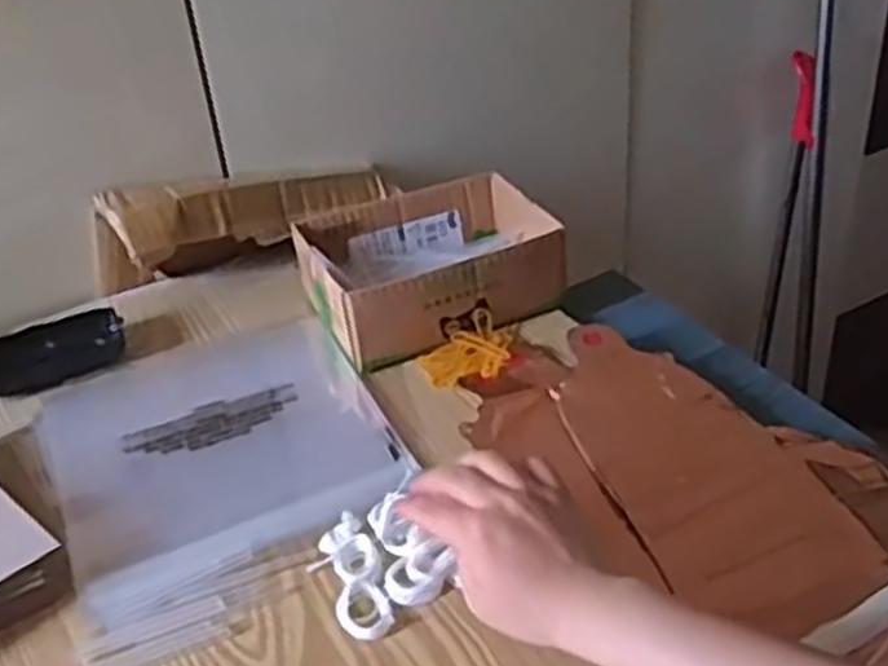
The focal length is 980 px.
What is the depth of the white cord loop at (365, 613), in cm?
54.0
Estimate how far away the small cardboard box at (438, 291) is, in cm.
77.6
